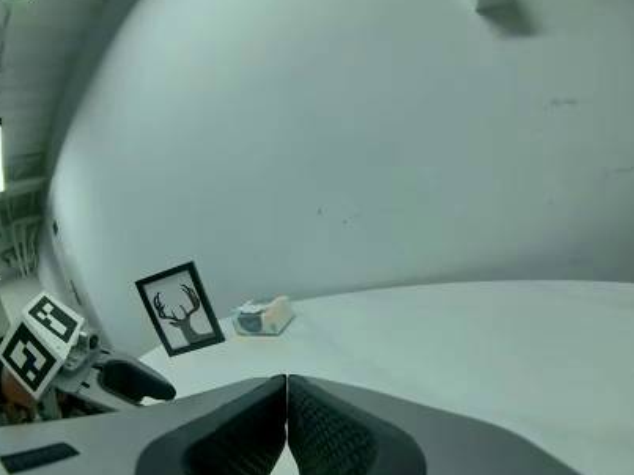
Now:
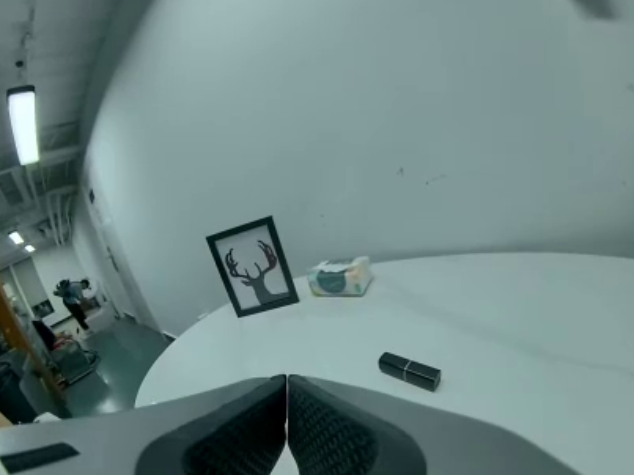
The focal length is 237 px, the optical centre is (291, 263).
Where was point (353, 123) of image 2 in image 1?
[275, 168]
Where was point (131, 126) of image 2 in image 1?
[90, 162]
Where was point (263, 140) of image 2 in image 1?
[201, 184]
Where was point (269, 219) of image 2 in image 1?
[191, 264]
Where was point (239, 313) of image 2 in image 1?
[170, 353]
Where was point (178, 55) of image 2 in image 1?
[131, 98]
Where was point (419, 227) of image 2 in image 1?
[341, 264]
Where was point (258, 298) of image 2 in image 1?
[186, 338]
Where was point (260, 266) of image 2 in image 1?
[185, 308]
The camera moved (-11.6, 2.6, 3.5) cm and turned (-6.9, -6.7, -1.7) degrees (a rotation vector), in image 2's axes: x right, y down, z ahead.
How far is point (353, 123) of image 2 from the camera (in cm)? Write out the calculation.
Same point in image 1: (275, 168)
Lens distortion: too large to triangulate
Estimated depth ~ 52.8 cm
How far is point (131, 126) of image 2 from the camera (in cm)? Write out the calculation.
Same point in image 1: (90, 162)
Lens distortion: too large to triangulate
Estimated depth ~ 118.8 cm
